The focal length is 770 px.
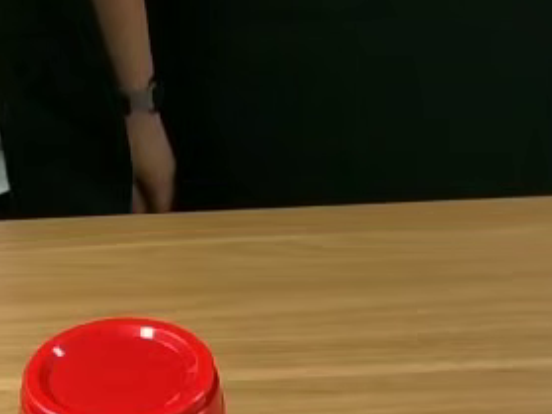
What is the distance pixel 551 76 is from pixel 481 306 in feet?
1.776

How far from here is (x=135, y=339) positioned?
254 mm

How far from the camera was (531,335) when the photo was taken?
0.478 m

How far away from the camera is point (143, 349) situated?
0.249m

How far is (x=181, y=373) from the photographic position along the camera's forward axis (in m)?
0.239

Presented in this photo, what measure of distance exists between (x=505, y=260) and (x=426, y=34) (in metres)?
0.389

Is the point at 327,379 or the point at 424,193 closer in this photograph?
the point at 327,379

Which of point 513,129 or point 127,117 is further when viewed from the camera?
point 513,129

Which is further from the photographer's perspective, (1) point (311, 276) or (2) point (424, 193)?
(2) point (424, 193)

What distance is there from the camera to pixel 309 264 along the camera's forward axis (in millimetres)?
554

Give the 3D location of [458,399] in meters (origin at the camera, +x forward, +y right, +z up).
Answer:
(0.419, 0.091, -0.099)

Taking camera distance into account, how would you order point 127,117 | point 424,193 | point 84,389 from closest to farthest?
point 84,389, point 127,117, point 424,193

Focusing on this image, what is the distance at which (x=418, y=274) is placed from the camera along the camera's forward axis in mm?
545

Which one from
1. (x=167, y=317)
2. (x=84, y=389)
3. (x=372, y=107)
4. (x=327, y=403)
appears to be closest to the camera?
(x=84, y=389)

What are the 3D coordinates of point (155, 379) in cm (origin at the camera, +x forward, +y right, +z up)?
(23.5, -3.7, -5.3)

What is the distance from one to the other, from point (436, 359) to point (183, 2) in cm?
48.0

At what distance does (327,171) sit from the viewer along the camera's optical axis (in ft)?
2.953

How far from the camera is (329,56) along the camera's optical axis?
0.855 metres

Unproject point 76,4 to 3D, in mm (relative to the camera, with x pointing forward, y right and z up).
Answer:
(612, -162, 166)

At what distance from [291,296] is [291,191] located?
15.28 inches

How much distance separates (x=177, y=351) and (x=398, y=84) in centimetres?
69.0

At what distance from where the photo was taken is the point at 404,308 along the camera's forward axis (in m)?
0.505

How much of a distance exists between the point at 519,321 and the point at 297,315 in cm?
12.9
